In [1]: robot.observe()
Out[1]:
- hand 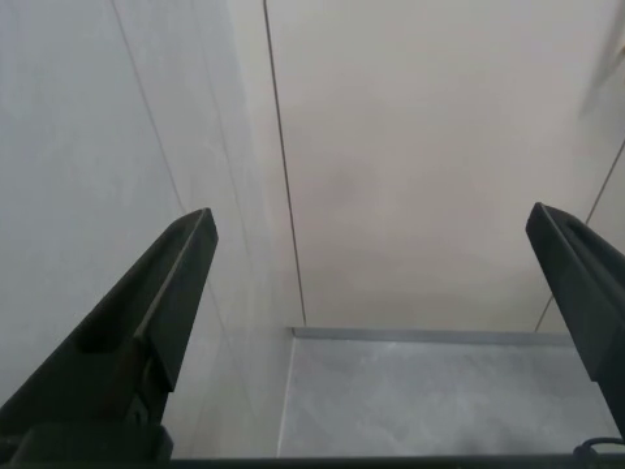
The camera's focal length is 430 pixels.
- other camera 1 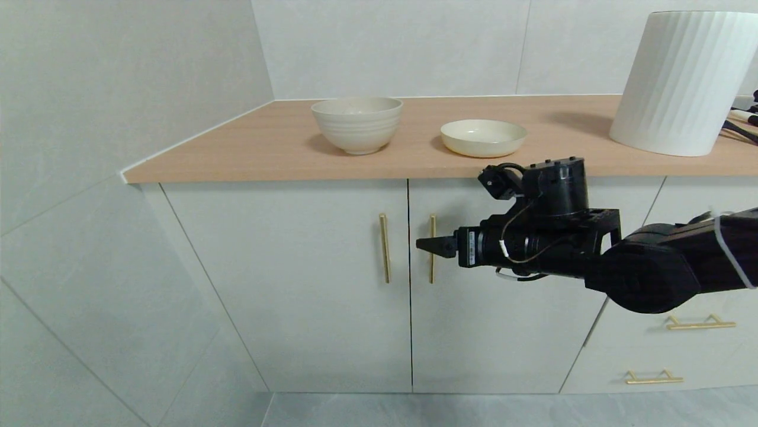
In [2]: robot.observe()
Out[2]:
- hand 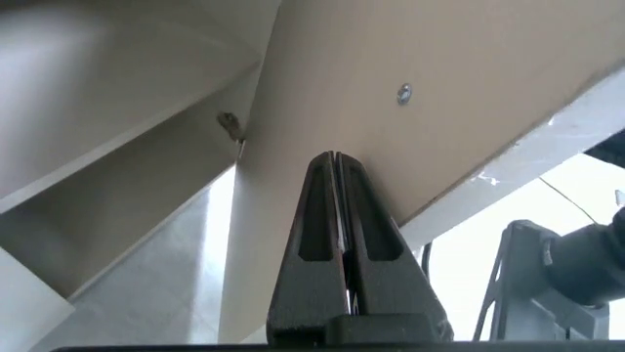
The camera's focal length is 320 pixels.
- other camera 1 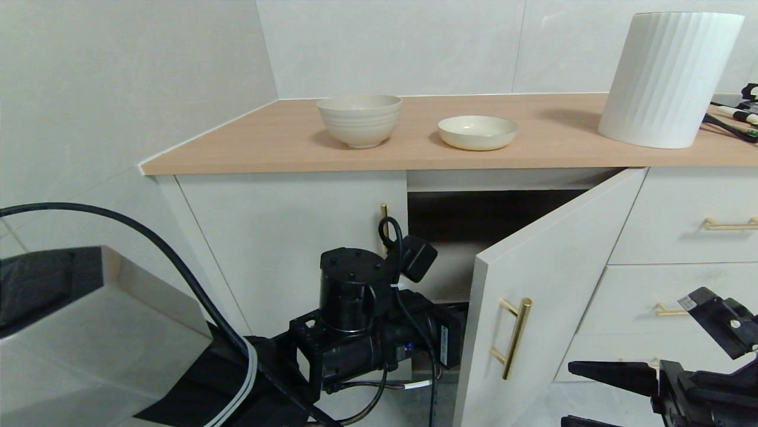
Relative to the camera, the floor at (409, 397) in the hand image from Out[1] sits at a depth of 29.4 inches.
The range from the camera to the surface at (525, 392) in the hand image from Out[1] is 29.2 inches.
